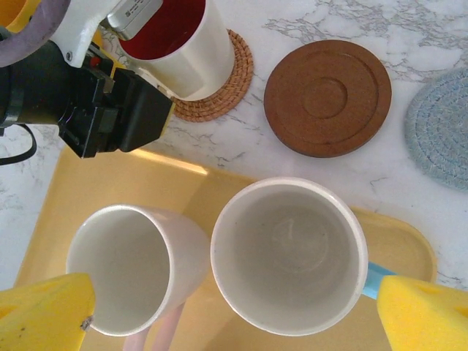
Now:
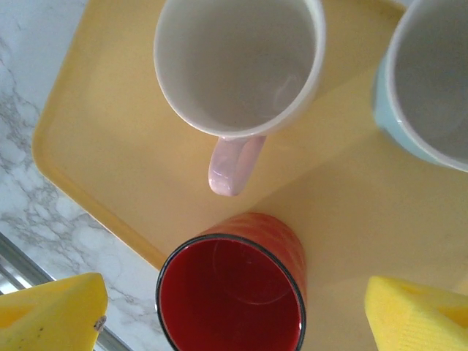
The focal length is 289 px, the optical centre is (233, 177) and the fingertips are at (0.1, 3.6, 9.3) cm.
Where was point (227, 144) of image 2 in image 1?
[135, 335]
